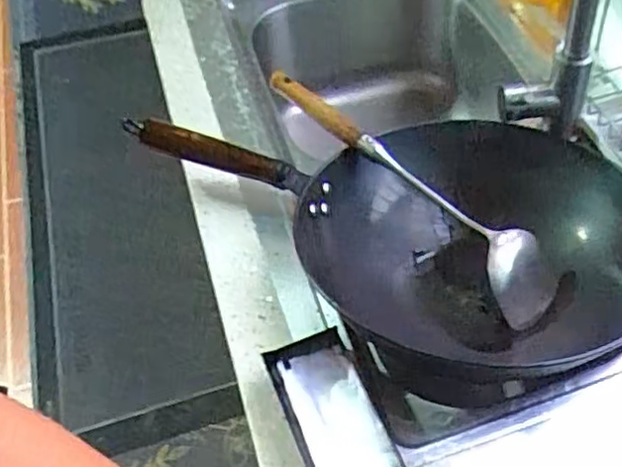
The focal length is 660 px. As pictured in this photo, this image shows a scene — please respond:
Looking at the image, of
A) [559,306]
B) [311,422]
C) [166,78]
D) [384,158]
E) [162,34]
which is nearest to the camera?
[311,422]

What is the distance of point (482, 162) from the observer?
0.798m

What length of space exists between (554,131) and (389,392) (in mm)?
375

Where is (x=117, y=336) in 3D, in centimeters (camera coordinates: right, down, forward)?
(-49.3, 27.3, 181.2)

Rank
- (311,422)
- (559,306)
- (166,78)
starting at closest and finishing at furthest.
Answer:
(311,422)
(559,306)
(166,78)

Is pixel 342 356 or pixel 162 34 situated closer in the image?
pixel 342 356

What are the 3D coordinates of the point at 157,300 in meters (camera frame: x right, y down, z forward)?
(-0.386, 0.179, 1.791)

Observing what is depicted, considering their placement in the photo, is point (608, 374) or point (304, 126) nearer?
point (608, 374)

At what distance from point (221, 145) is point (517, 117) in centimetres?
33.2

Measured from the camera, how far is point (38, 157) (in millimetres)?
2402

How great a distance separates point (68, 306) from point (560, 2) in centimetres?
139.3

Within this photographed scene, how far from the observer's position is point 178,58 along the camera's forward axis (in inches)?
39.99

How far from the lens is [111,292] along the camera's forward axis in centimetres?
185.5

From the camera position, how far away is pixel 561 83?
0.712 metres

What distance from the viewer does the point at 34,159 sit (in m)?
2.411

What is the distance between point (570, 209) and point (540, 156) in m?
0.101

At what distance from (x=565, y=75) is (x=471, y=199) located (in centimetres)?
19.7

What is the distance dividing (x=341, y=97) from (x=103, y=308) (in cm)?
96.6

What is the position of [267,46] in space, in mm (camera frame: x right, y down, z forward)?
(-65, -310, 1156)

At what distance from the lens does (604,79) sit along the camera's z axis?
773 millimetres

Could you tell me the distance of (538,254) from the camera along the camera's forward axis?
67.9 cm

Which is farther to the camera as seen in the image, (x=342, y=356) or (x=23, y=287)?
(x=23, y=287)

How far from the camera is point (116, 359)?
1799 mm
